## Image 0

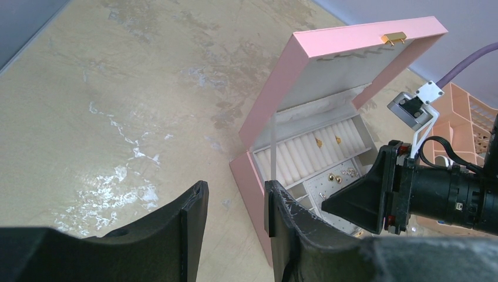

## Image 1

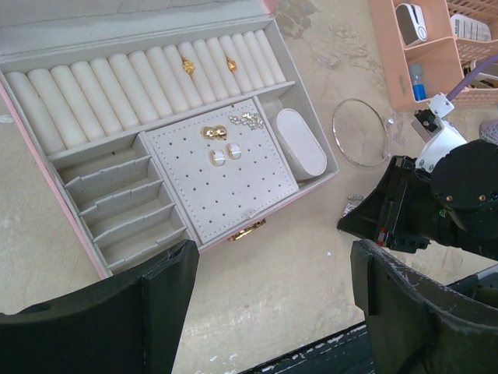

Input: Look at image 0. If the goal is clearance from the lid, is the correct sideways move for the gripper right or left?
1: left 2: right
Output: 1
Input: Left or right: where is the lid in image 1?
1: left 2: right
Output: 1
